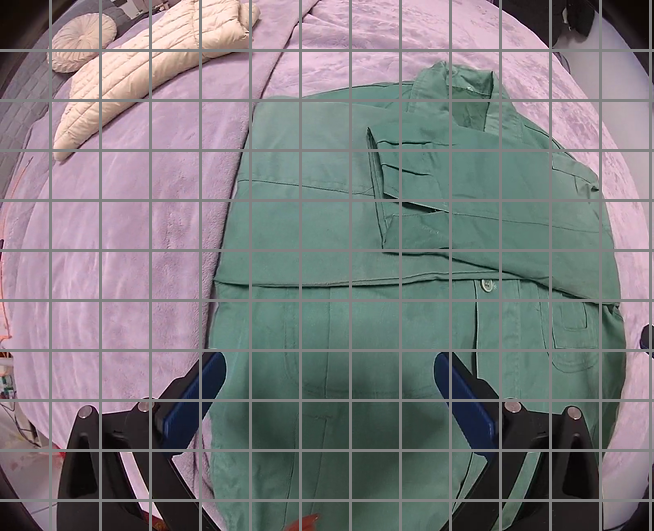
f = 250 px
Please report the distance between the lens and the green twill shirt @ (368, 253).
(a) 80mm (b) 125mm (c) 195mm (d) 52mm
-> (c) 195mm
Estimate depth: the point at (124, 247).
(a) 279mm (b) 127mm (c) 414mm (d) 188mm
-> (d) 188mm
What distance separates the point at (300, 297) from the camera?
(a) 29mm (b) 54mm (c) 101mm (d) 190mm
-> (d) 190mm
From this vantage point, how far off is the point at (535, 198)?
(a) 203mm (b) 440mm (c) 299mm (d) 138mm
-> (a) 203mm
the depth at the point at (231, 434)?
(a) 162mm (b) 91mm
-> (a) 162mm
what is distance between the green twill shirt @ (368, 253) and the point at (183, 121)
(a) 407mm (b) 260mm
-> (b) 260mm
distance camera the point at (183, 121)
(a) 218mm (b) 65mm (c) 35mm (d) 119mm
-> (a) 218mm
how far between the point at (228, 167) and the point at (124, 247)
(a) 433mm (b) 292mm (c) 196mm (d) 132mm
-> (d) 132mm
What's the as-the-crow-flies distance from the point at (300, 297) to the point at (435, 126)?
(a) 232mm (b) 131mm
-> (a) 232mm
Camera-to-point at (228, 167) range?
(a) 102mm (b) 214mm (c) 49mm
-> (b) 214mm
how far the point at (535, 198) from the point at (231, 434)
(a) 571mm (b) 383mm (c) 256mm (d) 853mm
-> (b) 383mm
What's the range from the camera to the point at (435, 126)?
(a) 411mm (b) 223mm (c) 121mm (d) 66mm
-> (b) 223mm
